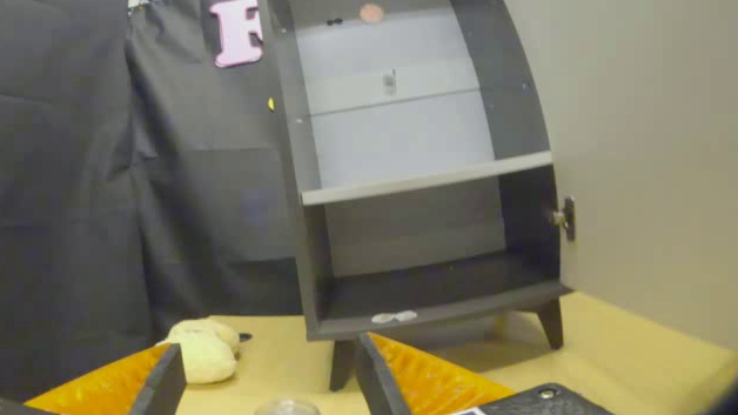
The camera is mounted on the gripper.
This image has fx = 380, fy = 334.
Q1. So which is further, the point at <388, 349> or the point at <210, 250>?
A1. The point at <210, 250>.

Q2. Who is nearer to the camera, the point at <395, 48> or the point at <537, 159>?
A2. The point at <537, 159>.

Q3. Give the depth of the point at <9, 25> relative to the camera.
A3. Approximately 0.56 m.

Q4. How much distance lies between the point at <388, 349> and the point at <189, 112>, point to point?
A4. Approximately 1.12 m.

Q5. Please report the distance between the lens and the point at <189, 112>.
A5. Approximately 1.03 m.

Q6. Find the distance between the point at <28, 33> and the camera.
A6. Approximately 0.63 m.

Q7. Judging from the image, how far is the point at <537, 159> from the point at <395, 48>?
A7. Approximately 0.42 m.

